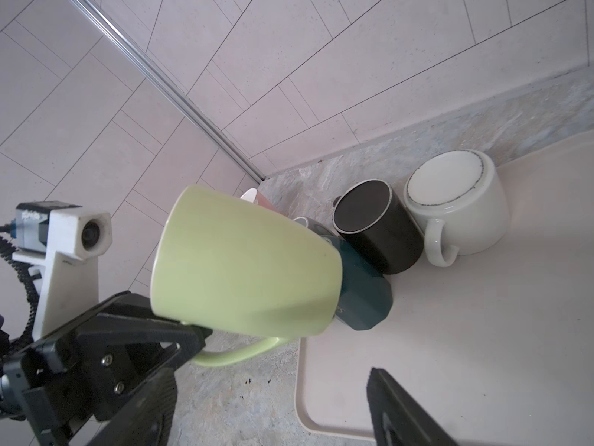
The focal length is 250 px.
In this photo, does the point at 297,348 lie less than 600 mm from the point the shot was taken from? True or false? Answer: True.
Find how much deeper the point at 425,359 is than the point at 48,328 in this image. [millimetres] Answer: 133 mm.
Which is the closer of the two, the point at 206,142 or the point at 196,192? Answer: The point at 196,192.
